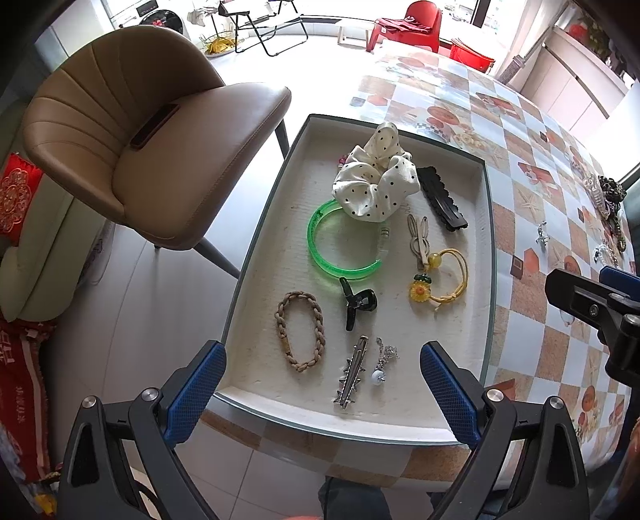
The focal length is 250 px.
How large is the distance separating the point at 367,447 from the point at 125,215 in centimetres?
59.7

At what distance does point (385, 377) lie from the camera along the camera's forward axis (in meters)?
0.191

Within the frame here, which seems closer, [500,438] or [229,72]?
[500,438]

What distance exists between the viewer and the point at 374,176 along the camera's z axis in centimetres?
21.3

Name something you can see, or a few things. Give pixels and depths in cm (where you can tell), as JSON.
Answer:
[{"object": "spiky silver barrette", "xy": [352, 378], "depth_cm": 18.7}, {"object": "braided tan cord bracelet", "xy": [299, 336]}, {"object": "slim beige rabbit-ear clip", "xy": [418, 240], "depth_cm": 22.0}, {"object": "tray", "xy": [255, 240], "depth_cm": 19.3}, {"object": "translucent green bangle", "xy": [339, 248]}, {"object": "sunflower charm", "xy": [420, 291], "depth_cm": 20.2}]

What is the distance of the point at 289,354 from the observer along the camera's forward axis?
0.195 m

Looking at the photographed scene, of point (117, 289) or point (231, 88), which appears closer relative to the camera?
point (231, 88)

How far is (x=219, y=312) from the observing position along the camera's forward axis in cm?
78.7

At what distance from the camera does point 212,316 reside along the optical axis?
0.783 meters

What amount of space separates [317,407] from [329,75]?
64.54 inches

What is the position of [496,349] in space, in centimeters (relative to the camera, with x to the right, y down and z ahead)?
(17.5, 7.7, 19.6)

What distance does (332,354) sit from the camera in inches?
7.74

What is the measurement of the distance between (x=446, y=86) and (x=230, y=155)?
1.430 ft

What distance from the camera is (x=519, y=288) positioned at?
21.3cm

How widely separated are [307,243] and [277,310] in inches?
2.60

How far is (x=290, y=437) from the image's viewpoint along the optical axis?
0.179 meters

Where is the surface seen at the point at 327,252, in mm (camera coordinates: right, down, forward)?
(4, -19, 221)

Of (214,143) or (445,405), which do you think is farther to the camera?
(214,143)
